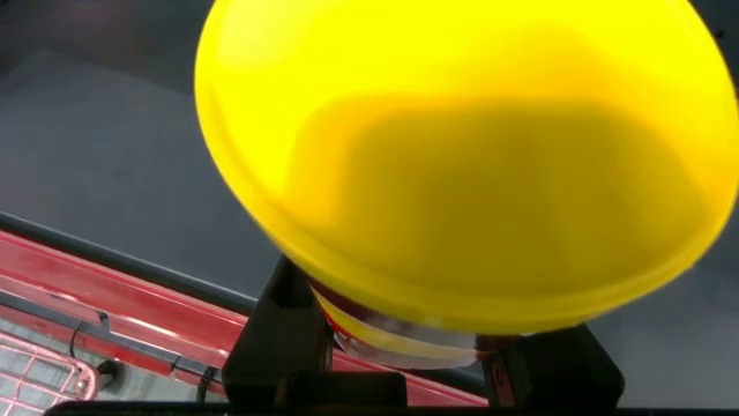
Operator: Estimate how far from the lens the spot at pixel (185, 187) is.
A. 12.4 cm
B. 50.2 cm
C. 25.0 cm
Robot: C
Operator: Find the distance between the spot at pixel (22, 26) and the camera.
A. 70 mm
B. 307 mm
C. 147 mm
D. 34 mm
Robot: B
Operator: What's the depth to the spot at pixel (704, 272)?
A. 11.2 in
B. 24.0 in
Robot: A
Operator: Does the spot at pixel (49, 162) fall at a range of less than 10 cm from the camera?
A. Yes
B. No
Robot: B
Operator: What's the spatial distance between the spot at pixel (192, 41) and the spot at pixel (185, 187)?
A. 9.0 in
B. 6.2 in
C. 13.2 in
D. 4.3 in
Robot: B
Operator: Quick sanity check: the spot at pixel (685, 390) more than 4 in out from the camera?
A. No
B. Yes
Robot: B
